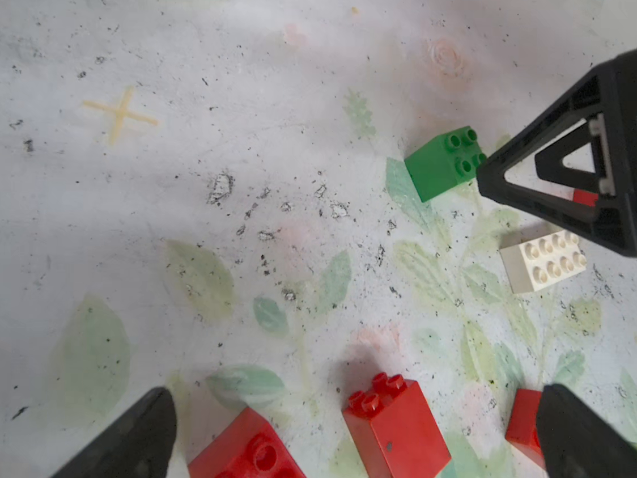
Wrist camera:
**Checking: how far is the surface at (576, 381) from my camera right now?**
27.3 centimetres.

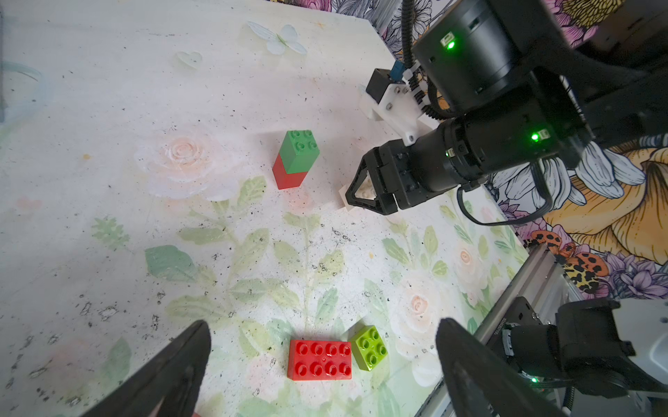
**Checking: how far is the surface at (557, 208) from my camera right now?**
52.2 centimetres.

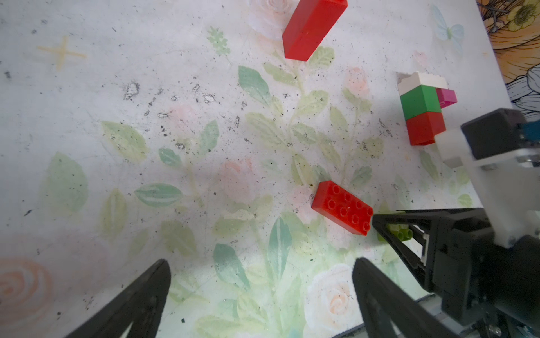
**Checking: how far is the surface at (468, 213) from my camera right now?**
16.7 centimetres.

